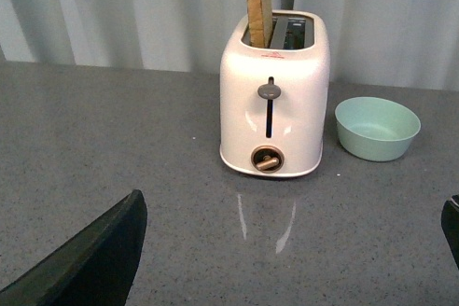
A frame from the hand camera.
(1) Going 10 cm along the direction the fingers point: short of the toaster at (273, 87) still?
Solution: yes
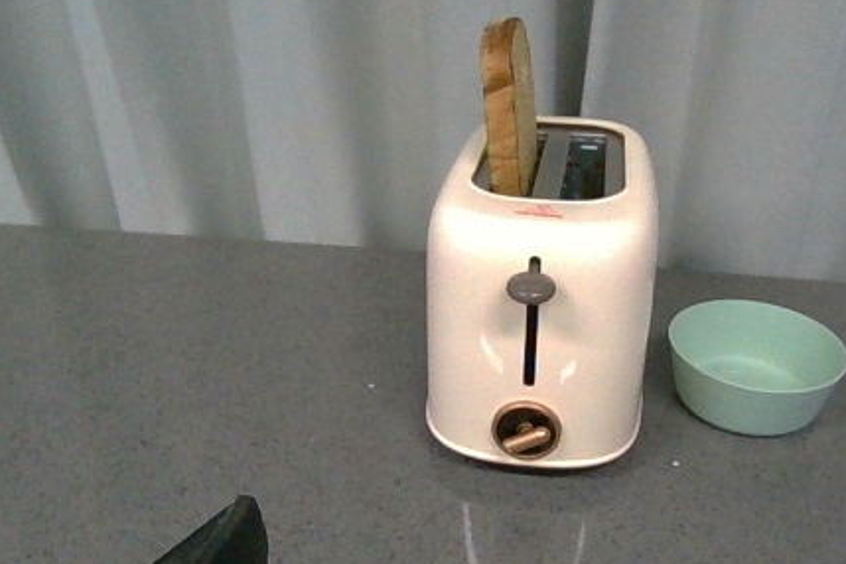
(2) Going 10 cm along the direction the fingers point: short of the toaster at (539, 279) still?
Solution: yes
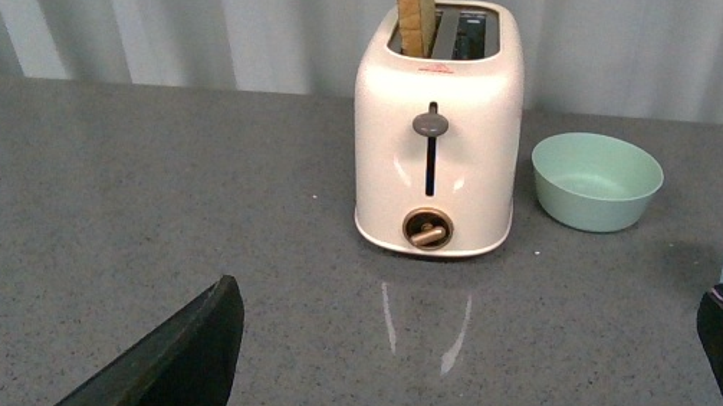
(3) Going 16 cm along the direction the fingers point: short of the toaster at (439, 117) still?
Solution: yes
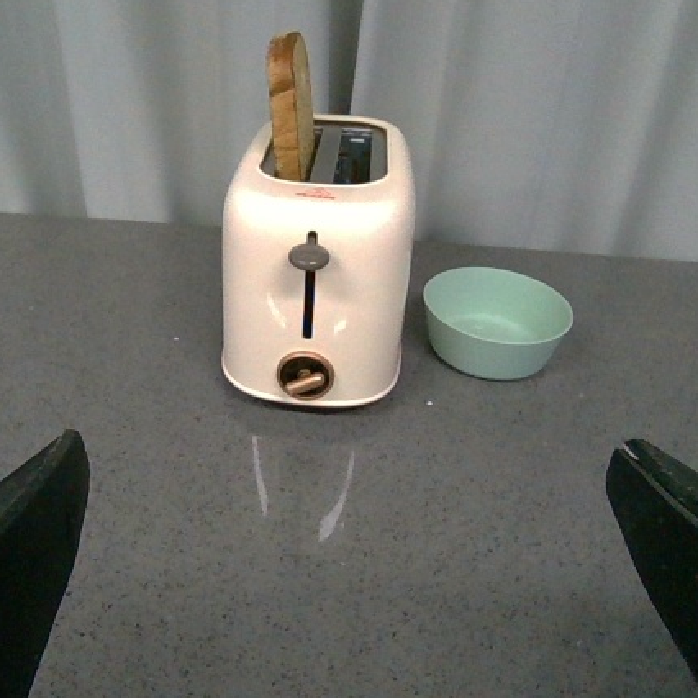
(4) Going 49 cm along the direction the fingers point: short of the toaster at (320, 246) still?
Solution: no
